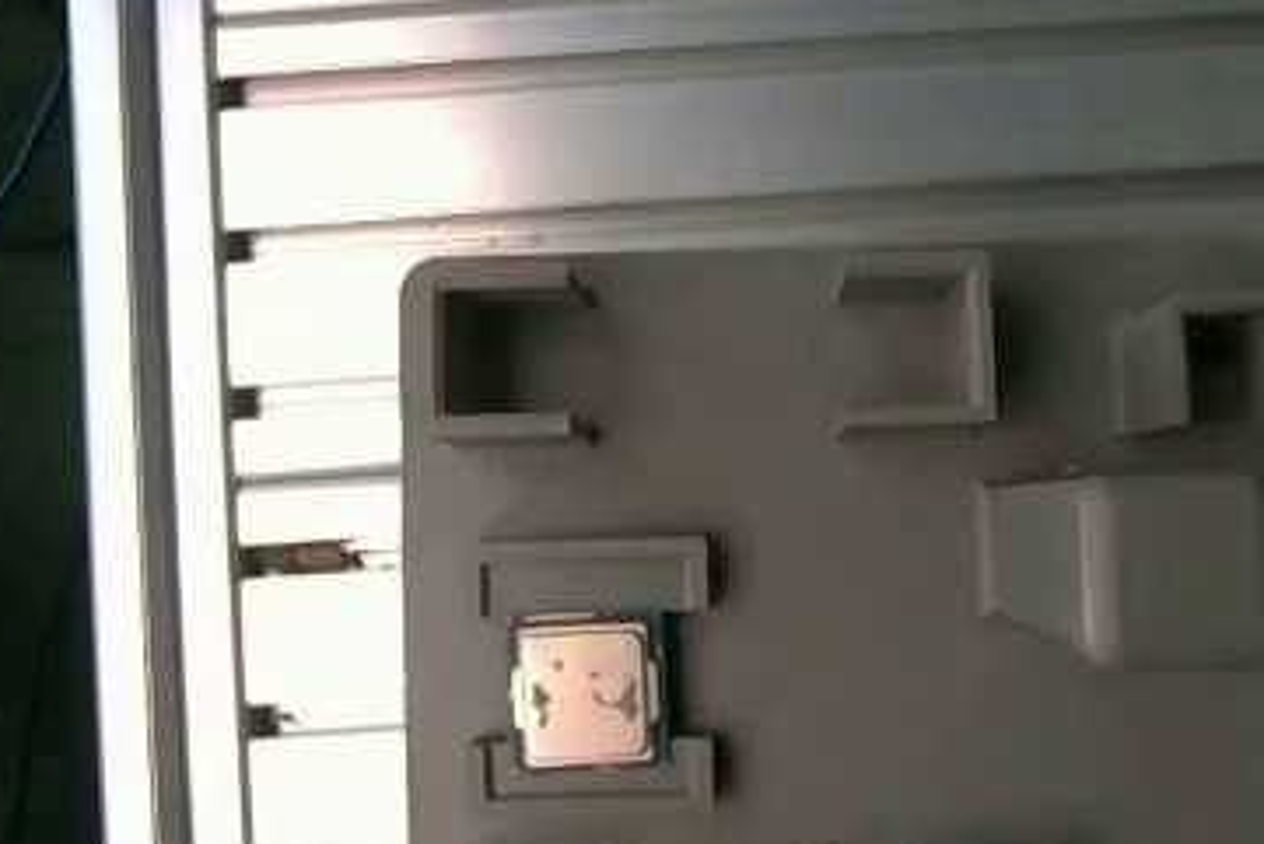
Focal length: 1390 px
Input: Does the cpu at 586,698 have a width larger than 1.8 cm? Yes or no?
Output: yes
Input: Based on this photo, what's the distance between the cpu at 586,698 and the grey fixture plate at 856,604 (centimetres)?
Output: approx. 6.9 cm
